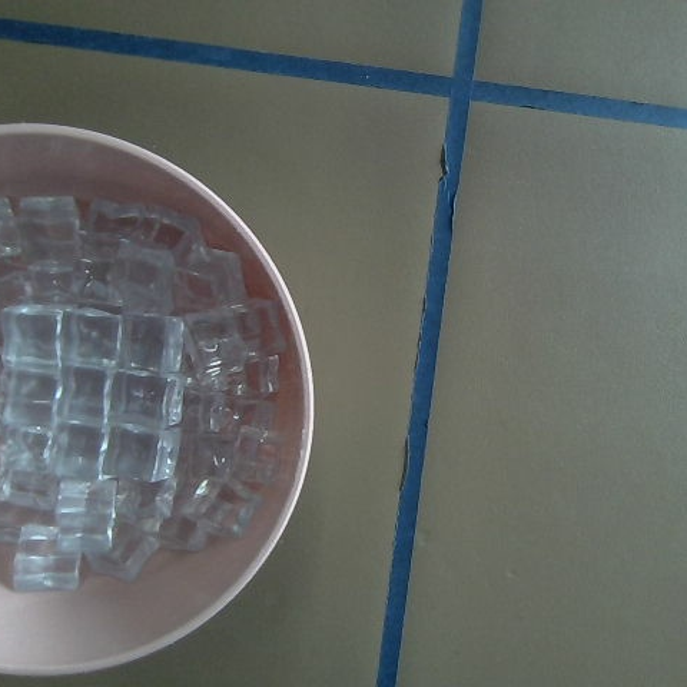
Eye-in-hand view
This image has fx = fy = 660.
**Question:** How far is the ice at x=83, y=511 from me, looking through this camera? Answer in millimetres. Just the number.
**Answer:** 286

**Question:** Do you know how wide the ice at x=83, y=511 is? Answer in millimetres. Just the number.
**Answer:** 24

**Question:** How far into the scene is the large pink bowl at x=106, y=623, counting from the camera? Answer in millimetres. Just the number.
**Answer:** 270

